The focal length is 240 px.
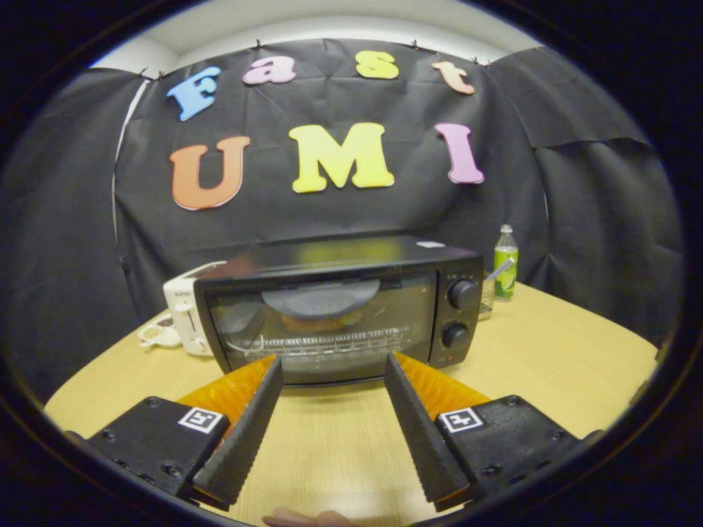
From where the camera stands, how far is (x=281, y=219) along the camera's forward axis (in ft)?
2.344

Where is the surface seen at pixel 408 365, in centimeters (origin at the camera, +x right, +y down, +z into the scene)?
(3.5, 6.9, 12.7)

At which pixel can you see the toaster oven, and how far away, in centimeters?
(337, 307), 21.6 centimeters

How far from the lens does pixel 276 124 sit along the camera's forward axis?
0.690 m

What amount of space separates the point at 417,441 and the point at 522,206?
3.385 ft

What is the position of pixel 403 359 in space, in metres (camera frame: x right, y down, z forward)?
(0.033, 0.068, 0.136)

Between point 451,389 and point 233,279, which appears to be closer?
point 451,389

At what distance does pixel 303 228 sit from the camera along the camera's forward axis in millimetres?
727

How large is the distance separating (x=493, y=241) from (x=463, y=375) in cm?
68.8

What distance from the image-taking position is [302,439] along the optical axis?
18.0cm

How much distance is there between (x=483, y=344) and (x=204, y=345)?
476 millimetres

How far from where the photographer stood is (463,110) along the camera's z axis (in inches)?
28.57

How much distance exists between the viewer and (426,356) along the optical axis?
10.51 inches

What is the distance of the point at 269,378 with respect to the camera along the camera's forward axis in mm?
111

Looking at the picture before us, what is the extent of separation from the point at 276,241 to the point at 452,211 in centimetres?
60.1

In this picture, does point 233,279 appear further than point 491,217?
No

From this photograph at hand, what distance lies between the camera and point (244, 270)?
0.241 meters

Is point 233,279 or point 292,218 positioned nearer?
point 233,279
